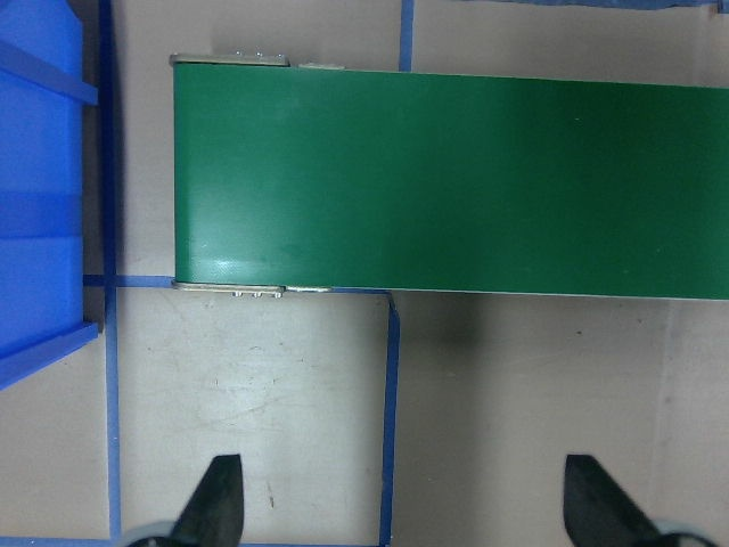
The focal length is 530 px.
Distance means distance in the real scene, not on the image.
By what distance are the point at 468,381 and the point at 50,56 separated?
0.40 m

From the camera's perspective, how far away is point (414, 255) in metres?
0.37

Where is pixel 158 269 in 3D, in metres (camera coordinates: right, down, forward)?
(-0.177, -0.003, 0.442)

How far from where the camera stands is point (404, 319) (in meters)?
0.45

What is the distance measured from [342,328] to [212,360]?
0.12 m

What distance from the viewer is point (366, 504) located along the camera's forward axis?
47.1cm

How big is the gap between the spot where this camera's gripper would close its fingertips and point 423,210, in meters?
0.23

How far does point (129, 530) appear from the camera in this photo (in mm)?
470

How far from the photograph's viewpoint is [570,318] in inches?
17.92

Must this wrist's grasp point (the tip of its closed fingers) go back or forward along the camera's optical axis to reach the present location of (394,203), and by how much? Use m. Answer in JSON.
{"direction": "forward", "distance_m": 0.209}

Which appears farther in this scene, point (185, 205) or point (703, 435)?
point (703, 435)

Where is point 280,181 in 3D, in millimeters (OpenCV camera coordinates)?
(-62, -63, 367)

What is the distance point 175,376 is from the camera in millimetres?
453

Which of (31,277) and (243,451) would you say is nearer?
(31,277)

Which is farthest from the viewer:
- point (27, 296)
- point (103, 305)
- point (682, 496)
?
point (682, 496)

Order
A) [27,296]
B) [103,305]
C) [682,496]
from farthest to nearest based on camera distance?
[682,496] > [103,305] > [27,296]

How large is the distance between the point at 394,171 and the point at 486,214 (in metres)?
0.07

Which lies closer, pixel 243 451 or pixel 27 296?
pixel 27 296

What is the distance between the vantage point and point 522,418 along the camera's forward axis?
1.527 ft

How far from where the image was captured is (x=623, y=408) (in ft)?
1.53

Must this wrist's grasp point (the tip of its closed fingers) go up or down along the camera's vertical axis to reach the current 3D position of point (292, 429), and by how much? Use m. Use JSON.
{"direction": "down", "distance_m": 0.079}

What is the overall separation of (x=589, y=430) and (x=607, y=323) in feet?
0.32

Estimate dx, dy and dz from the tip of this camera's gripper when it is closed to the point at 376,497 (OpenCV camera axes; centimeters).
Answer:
(-0.6, 14.2, 31.0)

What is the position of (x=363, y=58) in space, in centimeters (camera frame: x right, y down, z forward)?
(-0.5, -17.3, 42.5)

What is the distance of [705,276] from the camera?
14.88 inches

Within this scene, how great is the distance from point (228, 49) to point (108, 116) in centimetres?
11.1

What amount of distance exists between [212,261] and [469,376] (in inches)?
9.36
